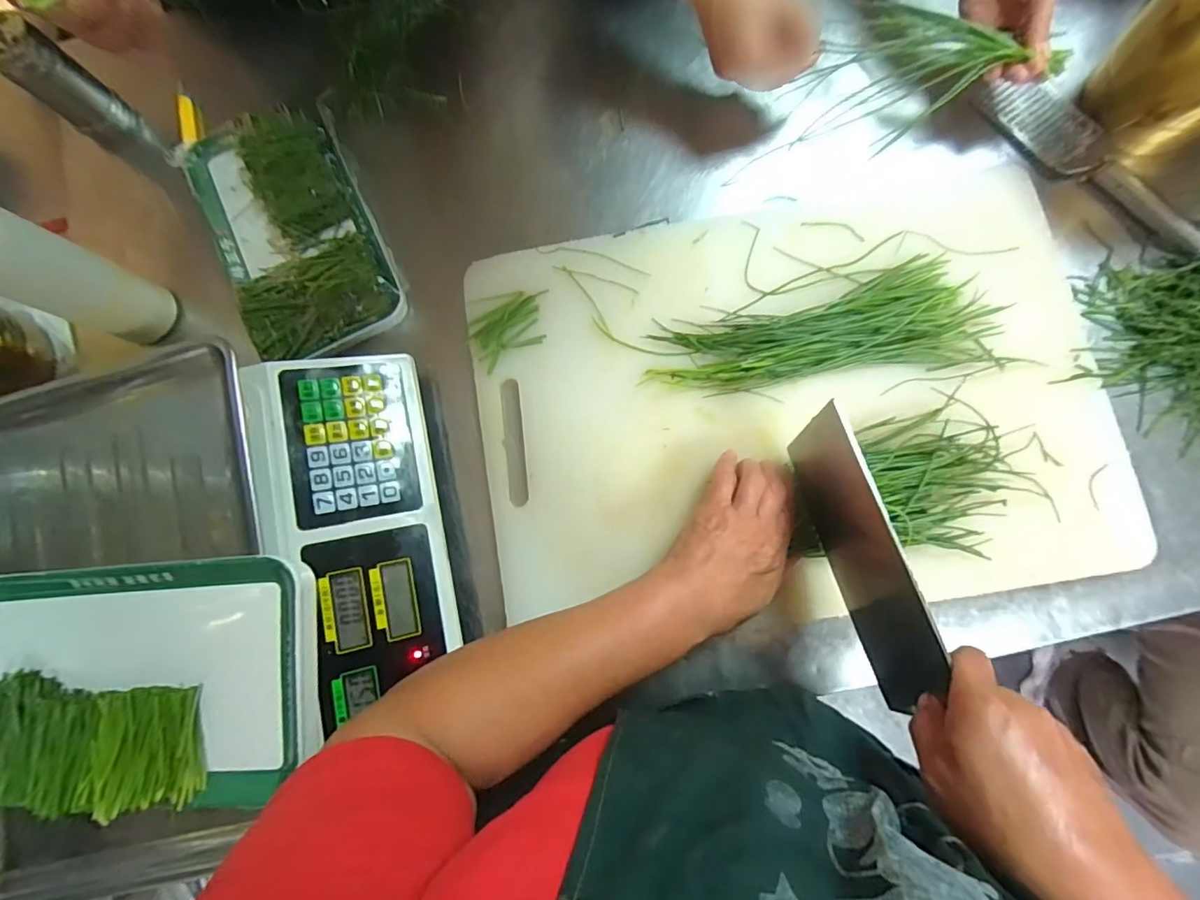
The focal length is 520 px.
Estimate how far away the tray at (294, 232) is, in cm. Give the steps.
Edge pixels: (241, 119), (341, 352)
Physical size ≈ 23.5 cm
Apparent size = √((341 - 241)² + (352 - 119)²) = 254 px
Depth = focal length × physical size / apparent size = 520 × 23.5 / 254 = 48.1 cm
